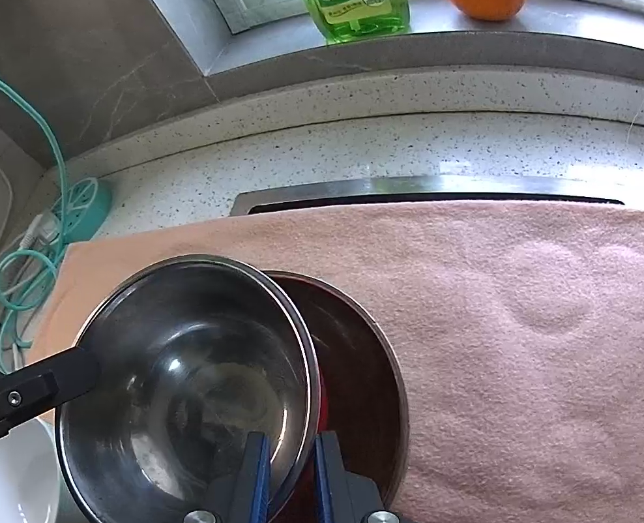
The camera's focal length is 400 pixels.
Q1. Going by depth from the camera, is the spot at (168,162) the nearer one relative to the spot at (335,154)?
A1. no

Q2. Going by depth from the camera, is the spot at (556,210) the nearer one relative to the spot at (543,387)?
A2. no

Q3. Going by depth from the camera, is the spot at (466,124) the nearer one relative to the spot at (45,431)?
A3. no

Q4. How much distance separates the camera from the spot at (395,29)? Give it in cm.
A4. Approximately 33.2 centimetres.

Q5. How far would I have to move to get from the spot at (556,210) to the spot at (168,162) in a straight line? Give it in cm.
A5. Roughly 43.3 centimetres.

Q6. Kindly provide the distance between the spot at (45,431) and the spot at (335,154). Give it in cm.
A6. About 33.8 centimetres, straight-line.

